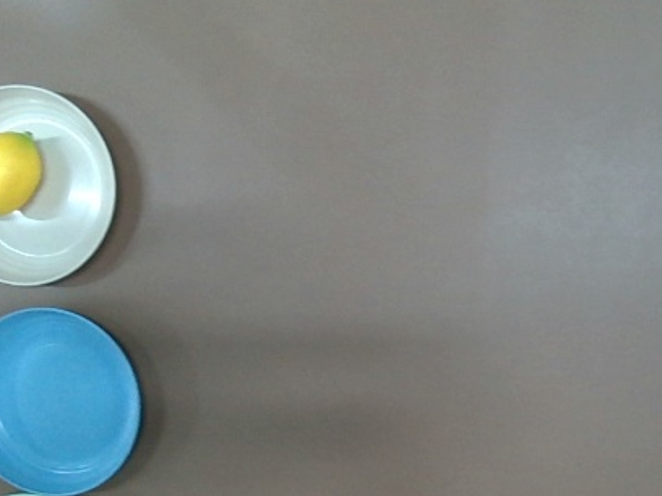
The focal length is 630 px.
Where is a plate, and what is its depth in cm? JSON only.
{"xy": [33, 245], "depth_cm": 64.1}
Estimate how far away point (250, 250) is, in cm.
62.7
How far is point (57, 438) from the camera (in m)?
0.661
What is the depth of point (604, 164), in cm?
58.4
